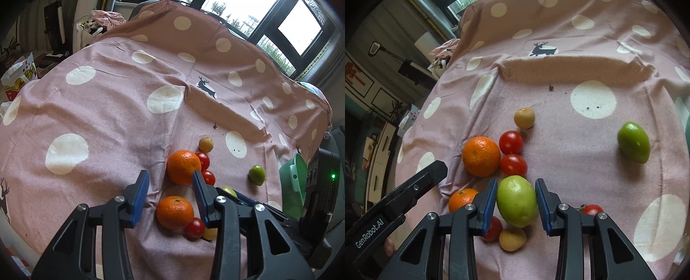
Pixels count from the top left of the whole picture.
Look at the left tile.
Input: quick q: point (125, 195) under 6 cm from the cam? (yes/no)
Output: no
Input: I need the actual distance from the tan fruit @ (206, 144) to the green fruit @ (257, 175), not the on-screen one. Answer in centimetres.
Output: 12.9 cm
Input: Now determine: point (171, 126) or point (137, 34), which is farther from the camera?
Output: point (137, 34)
Input: Say how far point (191, 120) is from point (137, 34). Answer in centimetres.
Output: 44.6 cm
Input: Range to the green fruit @ (257, 175), in centimetres?
Output: 22.0 cm
Input: Estimate how far from the lens the tan fruit @ (206, 144) is. Answer in centimetres.
Output: 21.6 cm
Input: Between point (138, 160) and point (250, 196), what's closest to the camera?
Output: point (138, 160)
